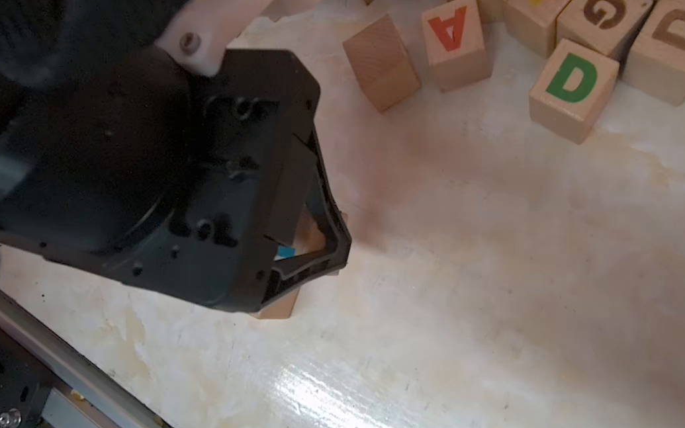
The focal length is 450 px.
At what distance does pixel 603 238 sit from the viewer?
0.205 m

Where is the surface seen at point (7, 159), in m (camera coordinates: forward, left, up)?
(0.102, 0.067, 0.010)

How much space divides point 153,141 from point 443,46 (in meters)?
0.161

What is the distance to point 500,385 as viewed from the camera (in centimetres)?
21.0

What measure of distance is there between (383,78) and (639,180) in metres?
0.138

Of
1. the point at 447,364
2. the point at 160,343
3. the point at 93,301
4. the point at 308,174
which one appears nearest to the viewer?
the point at 308,174

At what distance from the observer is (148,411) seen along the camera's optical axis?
303 millimetres

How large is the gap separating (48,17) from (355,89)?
0.216 meters

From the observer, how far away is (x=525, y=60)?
0.792ft

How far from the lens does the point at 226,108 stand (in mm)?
129

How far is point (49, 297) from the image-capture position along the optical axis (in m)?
0.356

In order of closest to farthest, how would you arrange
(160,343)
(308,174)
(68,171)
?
(68,171)
(308,174)
(160,343)

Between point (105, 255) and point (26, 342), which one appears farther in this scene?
point (26, 342)

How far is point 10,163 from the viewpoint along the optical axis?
10.2cm

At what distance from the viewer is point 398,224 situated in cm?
25.2

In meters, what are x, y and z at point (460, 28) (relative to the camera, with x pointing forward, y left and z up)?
(0.229, -0.062, 0.087)

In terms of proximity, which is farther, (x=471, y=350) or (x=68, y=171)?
(x=471, y=350)

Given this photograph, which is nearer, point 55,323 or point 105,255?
point 105,255

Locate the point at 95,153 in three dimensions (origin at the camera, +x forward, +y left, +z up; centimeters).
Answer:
(11.2, 5.6, 1.2)

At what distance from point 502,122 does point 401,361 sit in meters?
0.133

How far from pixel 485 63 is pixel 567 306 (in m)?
0.124

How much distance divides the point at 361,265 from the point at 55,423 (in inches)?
10.01

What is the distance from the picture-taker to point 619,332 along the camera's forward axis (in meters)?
0.193
